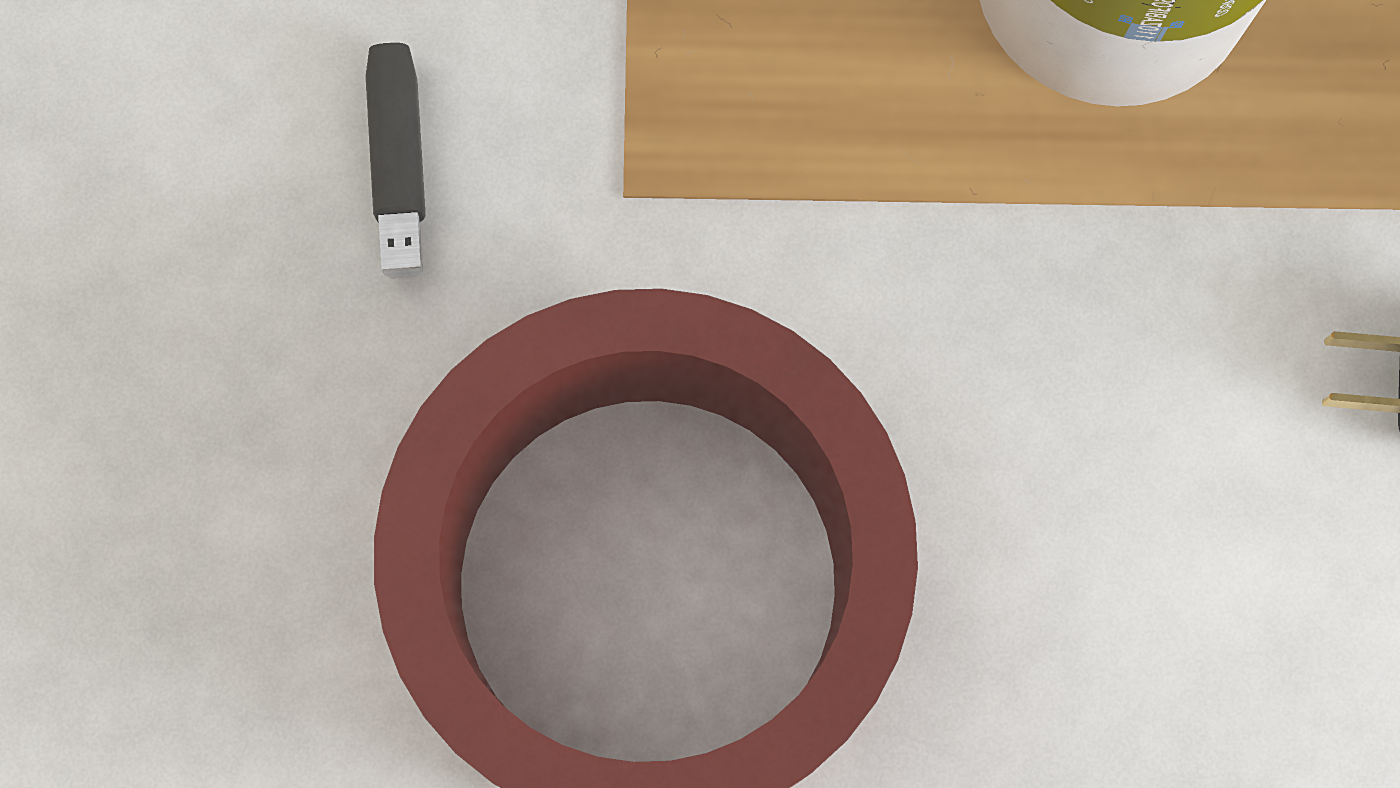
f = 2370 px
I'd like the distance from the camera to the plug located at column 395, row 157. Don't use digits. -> forty-nine centimetres
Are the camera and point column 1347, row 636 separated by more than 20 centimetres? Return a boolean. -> true
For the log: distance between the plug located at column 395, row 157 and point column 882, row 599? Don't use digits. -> fourteen centimetres
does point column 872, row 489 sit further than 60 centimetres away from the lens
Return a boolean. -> false
